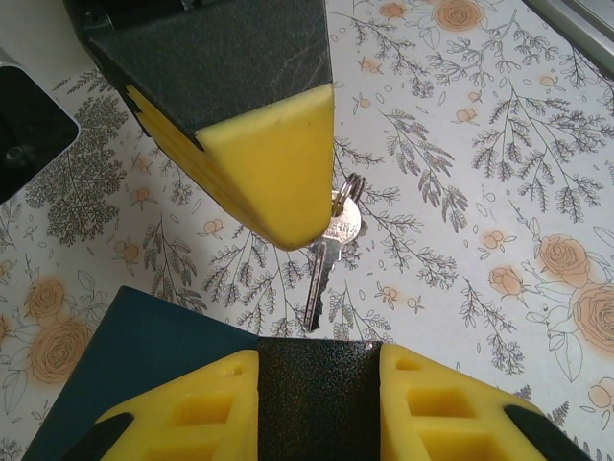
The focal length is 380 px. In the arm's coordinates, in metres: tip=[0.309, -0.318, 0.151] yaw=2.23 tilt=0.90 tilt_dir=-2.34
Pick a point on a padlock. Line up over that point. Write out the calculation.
Padlock: at (317, 394)
Spot straight below the gripper: (317, 367)
Gap right in the picture ≈ 0.000 m
Gap up in the picture ≈ -0.006 m
Picture right, in the arm's axes = (cos(yaw), sin(yaw)) = (cos(2.23), sin(2.23)) = (-0.612, 0.790)
Picture up, in the arm's axes = (-sin(yaw), cos(yaw)) = (-0.790, -0.612)
Move = gap right · picture right + gap up · picture up = 0.000 · (-0.612, 0.790) + (-0.006) · (-0.790, -0.612) = (0.005, 0.004) m
New position = tip + move = (0.309, -0.318) + (0.005, 0.004) = (0.314, -0.314) m
Length of the move = √(0.005² + 0.004²) = 0.006 m
Lined up before the move (within 0.02 m)? 0.006 < 0.02, so yes
